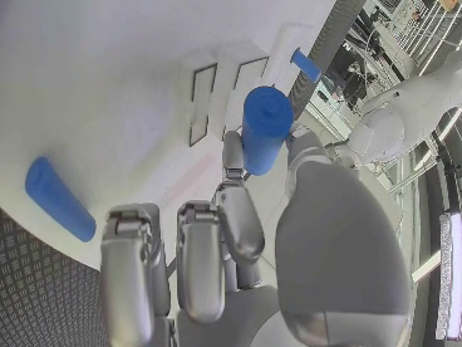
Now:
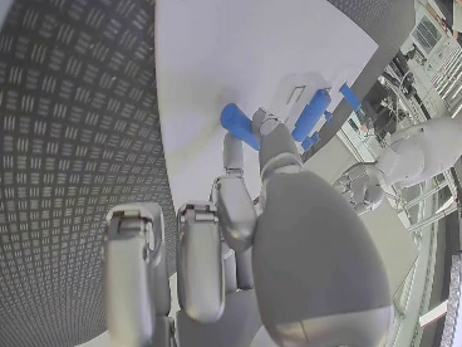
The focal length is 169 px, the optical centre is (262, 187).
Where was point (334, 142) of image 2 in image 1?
[304, 117]
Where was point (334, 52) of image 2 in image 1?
[269, 4]
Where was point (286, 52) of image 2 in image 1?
[165, 19]
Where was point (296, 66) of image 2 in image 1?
[199, 35]
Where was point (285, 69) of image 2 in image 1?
[177, 47]
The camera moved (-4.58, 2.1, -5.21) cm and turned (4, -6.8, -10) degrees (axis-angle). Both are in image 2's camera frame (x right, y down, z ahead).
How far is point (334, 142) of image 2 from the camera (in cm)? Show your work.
Match in image 1: (304, 117)
Lens distortion: too large to triangulate
Depth ≈ 117.6 cm
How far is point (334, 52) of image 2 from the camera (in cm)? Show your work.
Match in image 1: (269, 4)
Lens distortion: too large to triangulate
Depth ≈ 16.1 cm
